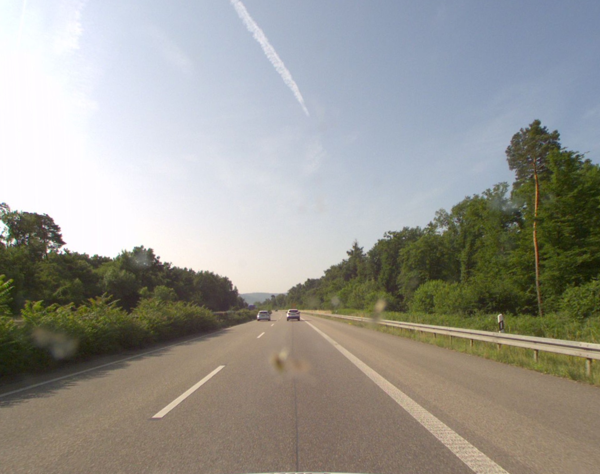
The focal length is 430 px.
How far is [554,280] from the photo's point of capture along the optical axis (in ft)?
144

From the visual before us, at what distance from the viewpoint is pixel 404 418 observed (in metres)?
5.74

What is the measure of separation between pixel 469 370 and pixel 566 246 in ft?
121

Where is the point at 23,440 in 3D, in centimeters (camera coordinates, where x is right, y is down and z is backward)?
(-337, 243, -489)

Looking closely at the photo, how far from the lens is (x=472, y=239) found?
244 ft

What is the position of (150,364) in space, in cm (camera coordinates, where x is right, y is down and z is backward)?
(-435, 366, -1211)

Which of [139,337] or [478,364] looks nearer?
[478,364]

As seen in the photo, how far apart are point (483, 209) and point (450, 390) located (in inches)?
2066

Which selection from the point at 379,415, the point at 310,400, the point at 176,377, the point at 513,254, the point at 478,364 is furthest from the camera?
the point at 513,254

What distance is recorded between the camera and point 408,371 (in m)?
10.00

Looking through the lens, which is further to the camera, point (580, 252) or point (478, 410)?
point (580, 252)

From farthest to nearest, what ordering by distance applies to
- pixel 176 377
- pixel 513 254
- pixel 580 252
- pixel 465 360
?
pixel 513 254
pixel 580 252
pixel 465 360
pixel 176 377

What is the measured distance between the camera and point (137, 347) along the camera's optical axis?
57.0 ft

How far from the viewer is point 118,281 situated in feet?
254

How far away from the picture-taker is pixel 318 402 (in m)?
6.76

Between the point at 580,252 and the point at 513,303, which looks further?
the point at 580,252

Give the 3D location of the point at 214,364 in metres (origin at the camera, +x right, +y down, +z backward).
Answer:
(-2.44, 3.58, -11.90)

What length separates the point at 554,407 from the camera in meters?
6.23

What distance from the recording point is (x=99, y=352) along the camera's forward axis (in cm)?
1405

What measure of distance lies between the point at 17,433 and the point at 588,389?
912 centimetres

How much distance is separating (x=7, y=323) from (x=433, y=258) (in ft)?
210

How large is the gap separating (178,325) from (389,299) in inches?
2305

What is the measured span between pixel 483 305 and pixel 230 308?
2831 cm
